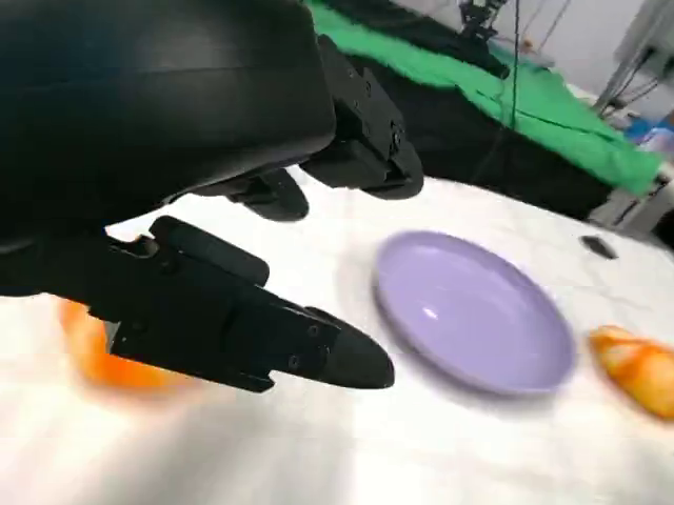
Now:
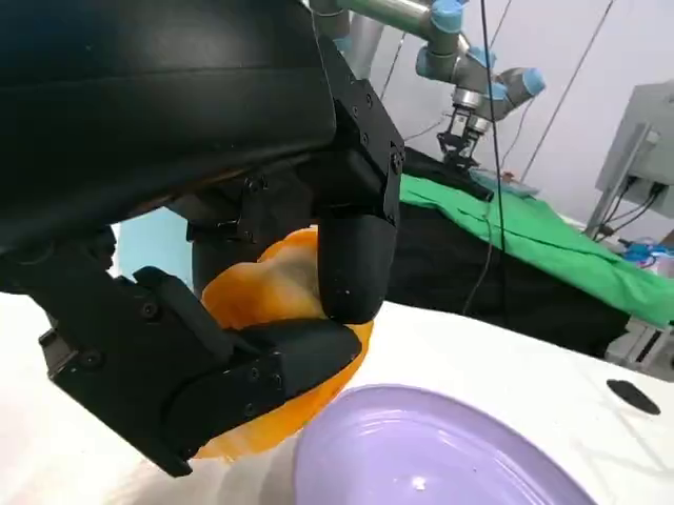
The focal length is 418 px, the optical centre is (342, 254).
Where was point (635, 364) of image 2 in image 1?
[611, 227]
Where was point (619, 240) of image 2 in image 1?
[628, 114]
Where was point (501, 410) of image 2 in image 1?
[498, 253]
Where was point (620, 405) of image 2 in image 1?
[587, 253]
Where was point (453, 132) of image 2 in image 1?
[475, 2]
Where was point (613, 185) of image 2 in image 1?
[630, 57]
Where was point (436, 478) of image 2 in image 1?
[454, 286]
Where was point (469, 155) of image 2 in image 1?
[489, 26]
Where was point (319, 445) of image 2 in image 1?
[386, 264]
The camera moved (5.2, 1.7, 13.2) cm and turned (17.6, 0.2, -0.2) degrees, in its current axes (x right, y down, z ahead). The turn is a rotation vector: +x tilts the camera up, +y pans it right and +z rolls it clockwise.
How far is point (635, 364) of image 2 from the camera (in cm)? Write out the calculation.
Same point in image 1: (611, 227)
Lens distortion: small
With the camera's turn undone = (611, 227) rotated by (-17.6, -0.2, 0.2) degrees = (616, 358)
Parallax in x = 616 − 635 = -19 px
Pixels from centre = 616 − 342 = 274 px
Depth = (focal length × move right − pixels from centre × move ahead) / parallax = (418 × 5.2 − 274 × 13.2) / (-19) = (2173.6 − 3616.8) / (-19) = -1443.2 / (-19) = 76.0 cm
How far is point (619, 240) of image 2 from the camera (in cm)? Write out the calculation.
Same point in image 1: (628, 114)
Lens distortion: small
With the camera's turn undone = (628, 114) rotated by (-17.6, -0.2, 0.2) degrees = (612, 248)
Parallax in y = 248 − 240 = 8 px, too small to triangulate
Depth ≈ 146.2 cm
